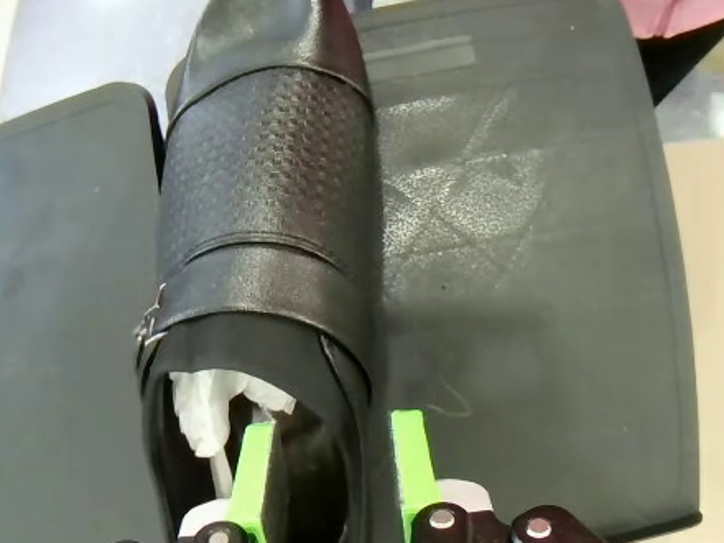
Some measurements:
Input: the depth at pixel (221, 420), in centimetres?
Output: 17.0 cm
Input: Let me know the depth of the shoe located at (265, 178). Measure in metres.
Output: 0.176 m
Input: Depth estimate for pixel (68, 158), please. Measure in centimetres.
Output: 25.8 cm
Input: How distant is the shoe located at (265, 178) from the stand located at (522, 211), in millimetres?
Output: 114 mm
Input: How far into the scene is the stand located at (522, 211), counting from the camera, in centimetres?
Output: 24.0 cm
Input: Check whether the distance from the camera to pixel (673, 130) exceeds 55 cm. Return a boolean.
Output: true
